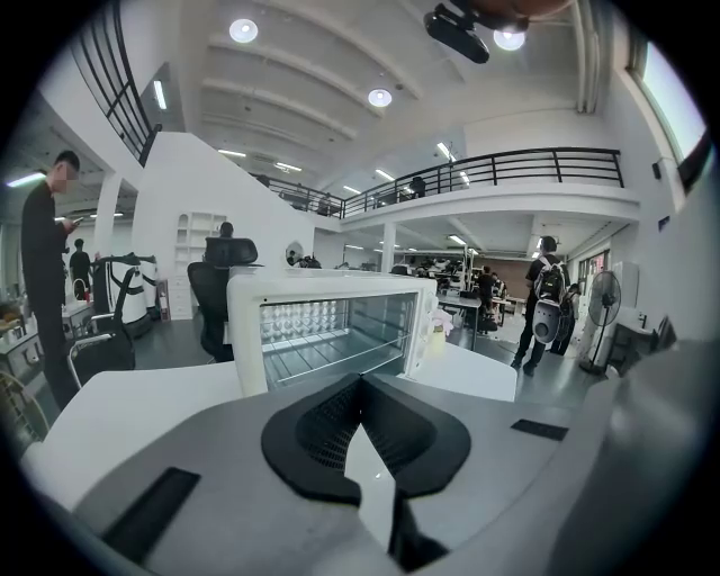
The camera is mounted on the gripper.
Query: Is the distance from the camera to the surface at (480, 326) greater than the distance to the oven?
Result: yes
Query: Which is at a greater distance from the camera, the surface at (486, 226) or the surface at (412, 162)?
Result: the surface at (412, 162)
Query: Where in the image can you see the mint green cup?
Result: no mint green cup in view
